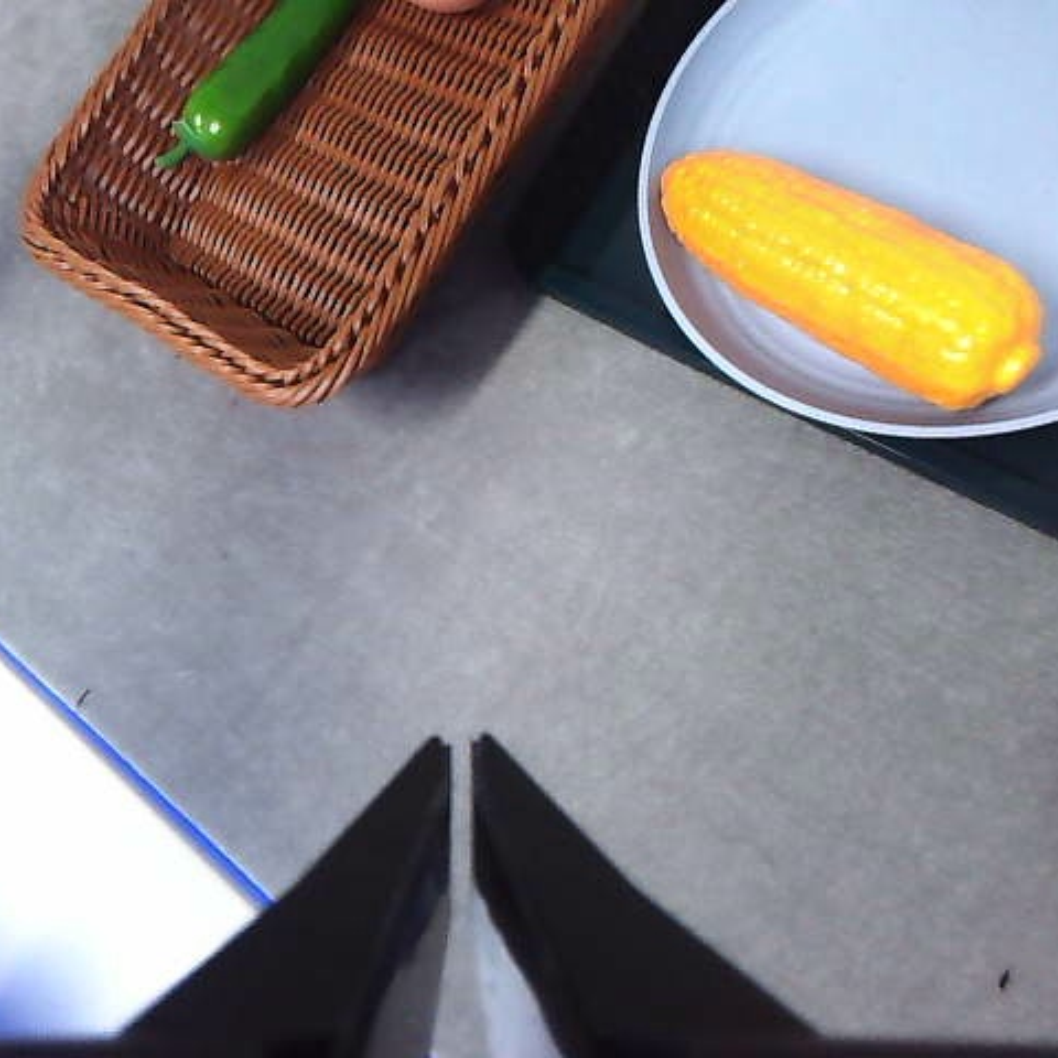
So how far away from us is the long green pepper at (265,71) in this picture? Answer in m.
Approximately 0.429 m
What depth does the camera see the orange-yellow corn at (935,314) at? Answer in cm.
Approximately 29.1 cm
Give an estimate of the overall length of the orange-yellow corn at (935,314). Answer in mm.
Approximately 133 mm
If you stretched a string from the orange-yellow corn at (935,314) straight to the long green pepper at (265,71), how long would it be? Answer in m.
Approximately 0.293 m
